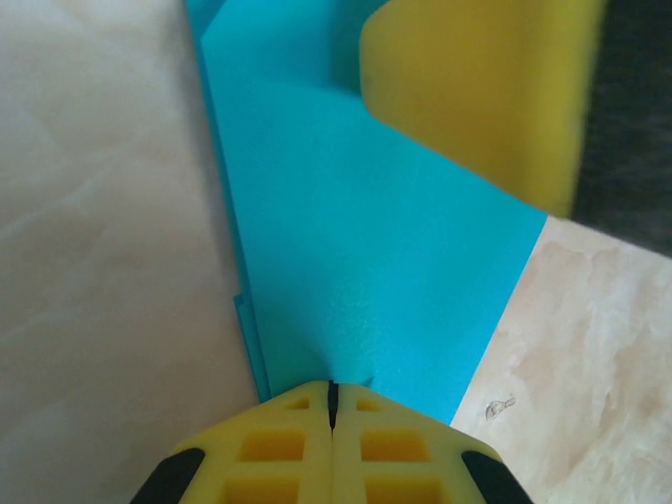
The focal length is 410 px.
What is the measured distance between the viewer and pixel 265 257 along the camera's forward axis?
3.17 inches

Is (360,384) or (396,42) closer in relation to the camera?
(396,42)

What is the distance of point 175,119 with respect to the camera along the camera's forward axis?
7.0 cm

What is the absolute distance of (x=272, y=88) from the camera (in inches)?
2.95

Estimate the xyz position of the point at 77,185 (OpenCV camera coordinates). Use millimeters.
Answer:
(-40, -11, 64)

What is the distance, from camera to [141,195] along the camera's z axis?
0.069 meters

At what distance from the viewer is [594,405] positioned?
165 millimetres

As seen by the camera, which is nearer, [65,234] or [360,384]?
[65,234]

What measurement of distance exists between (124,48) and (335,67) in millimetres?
37

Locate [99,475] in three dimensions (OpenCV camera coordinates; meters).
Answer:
(-0.041, 0.039, 0.073)

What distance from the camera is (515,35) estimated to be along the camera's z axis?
0.045 meters

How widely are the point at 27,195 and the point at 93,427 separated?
4.0 centimetres

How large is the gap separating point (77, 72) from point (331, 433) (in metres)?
0.070

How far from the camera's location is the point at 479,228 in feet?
0.364

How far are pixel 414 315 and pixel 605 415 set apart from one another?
0.127m

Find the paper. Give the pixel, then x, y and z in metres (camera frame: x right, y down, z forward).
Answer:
(358, 231), at (0.006, -0.005, 0.090)

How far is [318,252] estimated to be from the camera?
3.38 inches
